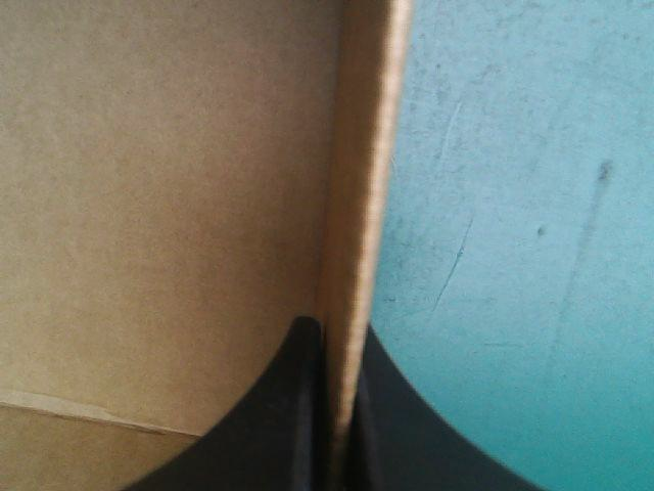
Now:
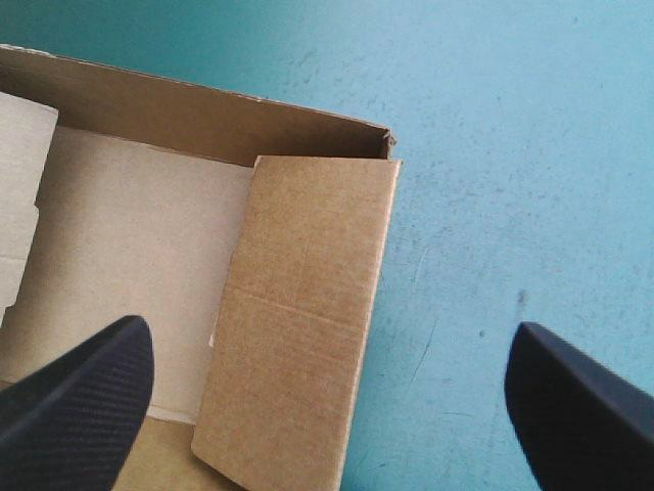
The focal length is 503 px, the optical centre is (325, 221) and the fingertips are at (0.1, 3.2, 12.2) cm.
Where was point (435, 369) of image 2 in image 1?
[471, 287]
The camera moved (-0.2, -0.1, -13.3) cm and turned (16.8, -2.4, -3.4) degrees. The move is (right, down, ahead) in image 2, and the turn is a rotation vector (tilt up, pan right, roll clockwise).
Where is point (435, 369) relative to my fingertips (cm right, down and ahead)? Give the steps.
Match in image 1: (471, 287)
Lens distortion: small
Corrected for the turn = (471, 287) rotated by (-16.8, 2.4, 3.4) degrees = (499, 461)
Parallax in y = 461 − 369 = 92 px
Pixels from centre = 461 − 221 = 240 px
Depth = (focal length × move down − pixels from centre × move ahead) ÷ parallax = (503 × (-0.1) − 240 × (-13.3)) ÷ 92 = (-50.3 − (-3192)) ÷ 92 = 3141.7 ÷ 92 = 34.1 cm
Right of the camera = (x − centre x) × depth ÷ focal length = (435 − 325) × 34.1 ÷ 503 = 7.5 cm
Down from the camera = (y − centre y) × depth ÷ focal length = (369 − 221) × 34.1 ÷ 503 = 10.0 cm
Offset = (right, down, depth) − fingertips = (7.5, 10.0, 34.1) − (0.1, 3.2, 12.2) = (7.4, 6.8, 21.9) cm
If I closed now, would that point be between the fingertips? no
